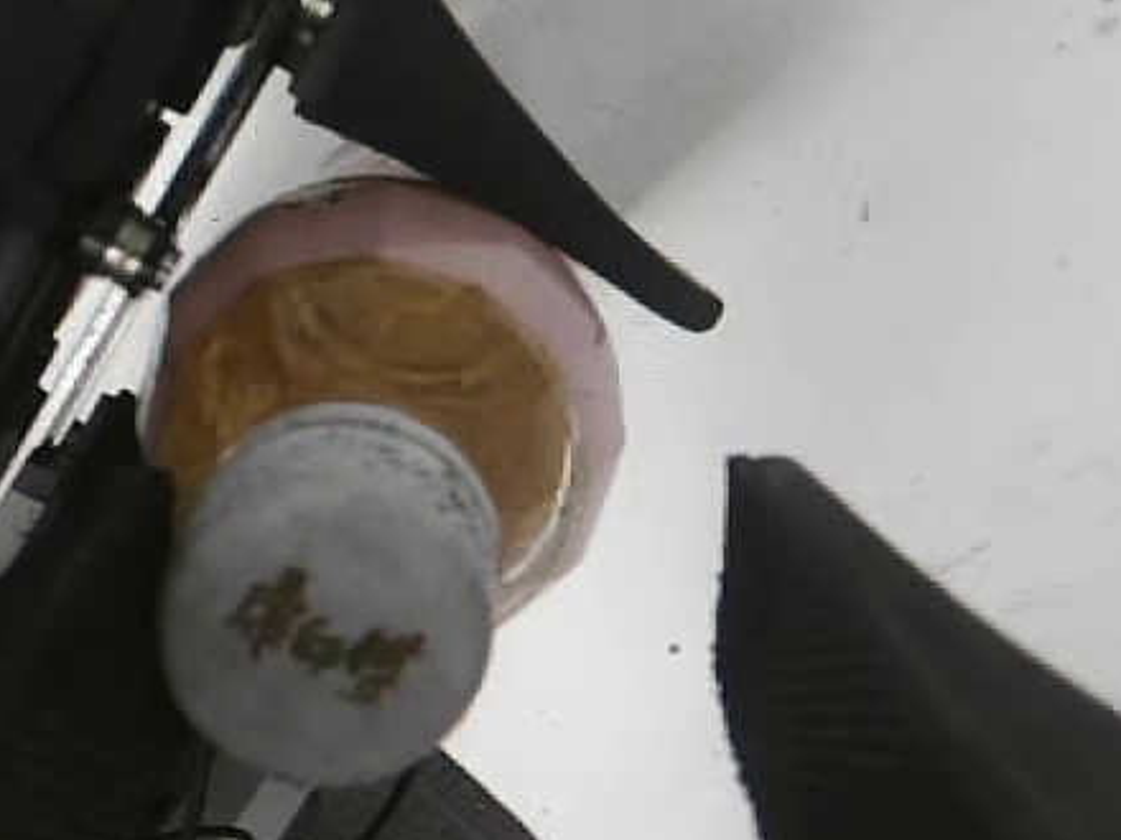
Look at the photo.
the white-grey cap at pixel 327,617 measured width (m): 0.028
